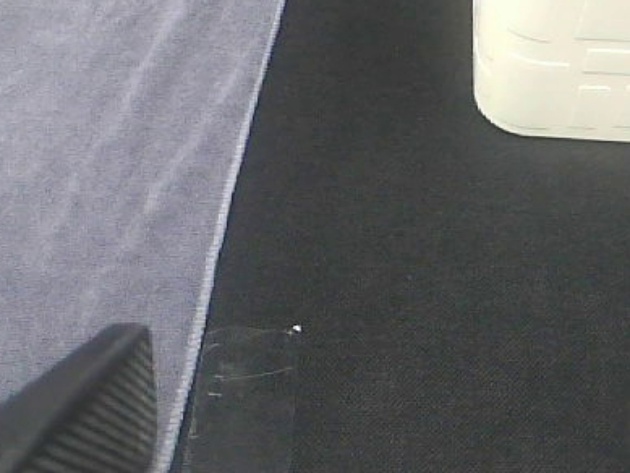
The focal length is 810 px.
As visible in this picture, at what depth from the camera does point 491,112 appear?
452 mm

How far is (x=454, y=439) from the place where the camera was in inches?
14.13

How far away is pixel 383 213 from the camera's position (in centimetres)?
42.7

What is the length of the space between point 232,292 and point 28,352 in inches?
3.70

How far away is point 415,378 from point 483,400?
0.106ft

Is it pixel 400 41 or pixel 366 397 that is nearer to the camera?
pixel 366 397

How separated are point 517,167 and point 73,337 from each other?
24.2cm

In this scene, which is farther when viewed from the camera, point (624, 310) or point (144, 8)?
point (144, 8)

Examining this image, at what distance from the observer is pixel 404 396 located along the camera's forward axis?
37.1 cm

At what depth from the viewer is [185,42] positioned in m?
0.502

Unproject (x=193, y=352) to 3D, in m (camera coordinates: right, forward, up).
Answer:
(-0.055, 0.388, -0.053)

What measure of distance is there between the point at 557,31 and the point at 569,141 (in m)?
0.085

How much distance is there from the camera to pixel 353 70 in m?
0.485

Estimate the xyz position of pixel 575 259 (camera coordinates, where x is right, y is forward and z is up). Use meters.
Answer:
(0.133, 0.405, -0.012)

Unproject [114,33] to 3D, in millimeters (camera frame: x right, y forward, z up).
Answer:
(-124, 509, 126)

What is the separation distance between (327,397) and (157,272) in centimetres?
10.7

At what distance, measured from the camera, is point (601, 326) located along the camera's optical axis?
0.385 meters

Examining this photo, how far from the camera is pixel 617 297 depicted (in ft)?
1.289

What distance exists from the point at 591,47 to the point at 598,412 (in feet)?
0.572

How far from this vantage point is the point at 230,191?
17.24 inches

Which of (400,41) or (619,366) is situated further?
(400,41)
